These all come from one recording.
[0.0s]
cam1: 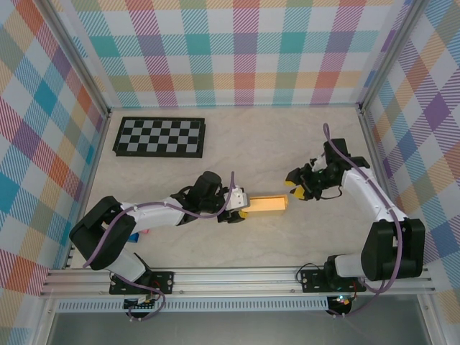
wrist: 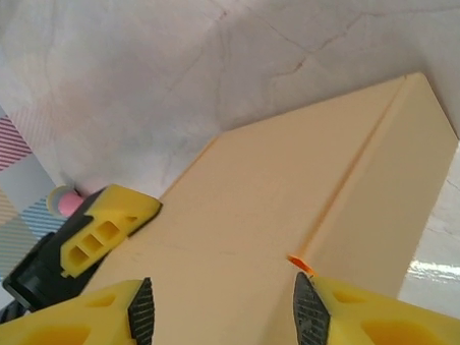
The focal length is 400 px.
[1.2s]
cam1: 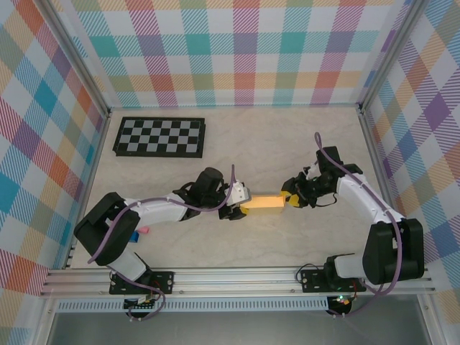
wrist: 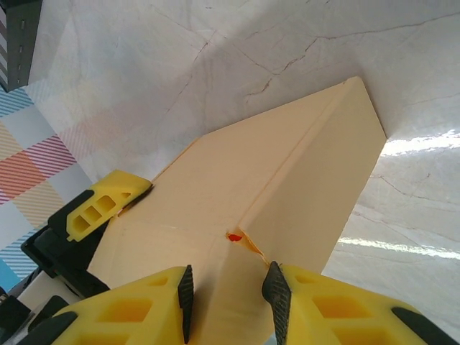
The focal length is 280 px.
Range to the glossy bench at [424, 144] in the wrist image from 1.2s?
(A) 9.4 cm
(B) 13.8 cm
B
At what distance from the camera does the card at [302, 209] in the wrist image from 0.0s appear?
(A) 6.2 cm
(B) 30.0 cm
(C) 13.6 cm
C
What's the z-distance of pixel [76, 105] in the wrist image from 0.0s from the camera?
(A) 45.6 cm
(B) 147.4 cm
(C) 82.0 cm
A
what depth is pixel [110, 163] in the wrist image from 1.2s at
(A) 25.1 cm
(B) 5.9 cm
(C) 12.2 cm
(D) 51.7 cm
D
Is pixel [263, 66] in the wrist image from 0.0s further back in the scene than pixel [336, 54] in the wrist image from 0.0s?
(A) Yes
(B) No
A
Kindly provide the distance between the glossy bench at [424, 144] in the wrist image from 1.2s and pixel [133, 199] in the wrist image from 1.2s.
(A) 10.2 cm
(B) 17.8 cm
B
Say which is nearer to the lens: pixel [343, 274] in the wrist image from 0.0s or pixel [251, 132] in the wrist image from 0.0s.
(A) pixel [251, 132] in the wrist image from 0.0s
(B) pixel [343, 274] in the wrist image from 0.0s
B
